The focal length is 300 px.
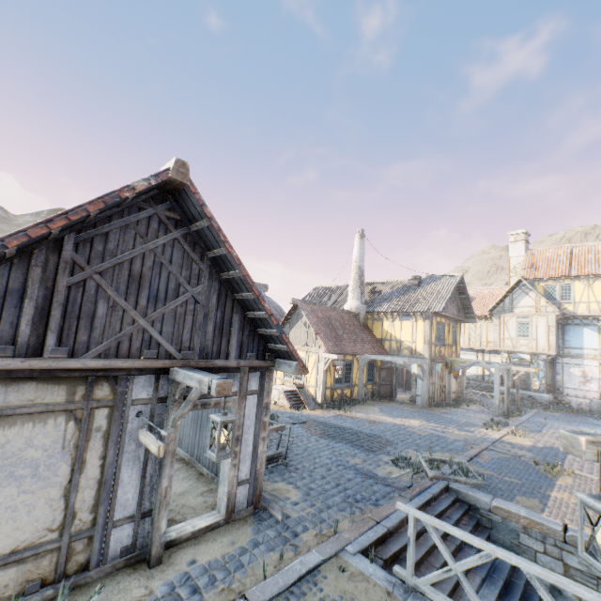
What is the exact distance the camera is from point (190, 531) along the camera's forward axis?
17.2 feet

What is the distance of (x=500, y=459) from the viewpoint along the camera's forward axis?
1066 cm

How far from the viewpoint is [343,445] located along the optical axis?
10.6 meters

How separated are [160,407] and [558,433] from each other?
1888 centimetres

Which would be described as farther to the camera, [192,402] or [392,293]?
[392,293]

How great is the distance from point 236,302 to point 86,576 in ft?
14.6

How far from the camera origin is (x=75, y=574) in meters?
4.15

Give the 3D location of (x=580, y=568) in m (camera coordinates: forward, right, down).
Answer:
(6.37, 5.94, 5.68)

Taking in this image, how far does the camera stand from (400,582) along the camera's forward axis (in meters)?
4.70

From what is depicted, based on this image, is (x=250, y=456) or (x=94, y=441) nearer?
(x=94, y=441)

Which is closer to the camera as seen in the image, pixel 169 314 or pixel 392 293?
pixel 169 314

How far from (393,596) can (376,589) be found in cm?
26

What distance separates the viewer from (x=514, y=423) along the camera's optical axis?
16188 mm

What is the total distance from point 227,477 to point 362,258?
62.1ft

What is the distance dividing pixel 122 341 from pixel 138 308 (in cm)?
52

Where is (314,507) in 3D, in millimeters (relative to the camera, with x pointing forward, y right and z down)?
(6570, 298, 4527)

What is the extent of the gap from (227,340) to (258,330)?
0.66 meters

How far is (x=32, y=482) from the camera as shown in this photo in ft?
12.7

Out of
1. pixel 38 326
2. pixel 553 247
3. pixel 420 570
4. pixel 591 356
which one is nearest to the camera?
pixel 38 326

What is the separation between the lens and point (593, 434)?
2822 millimetres

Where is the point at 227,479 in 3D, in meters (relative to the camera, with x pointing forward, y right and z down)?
(5.82, -1.41, 3.46)

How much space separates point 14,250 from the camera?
3248mm

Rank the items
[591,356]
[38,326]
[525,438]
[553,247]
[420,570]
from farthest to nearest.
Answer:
[553,247], [591,356], [525,438], [420,570], [38,326]
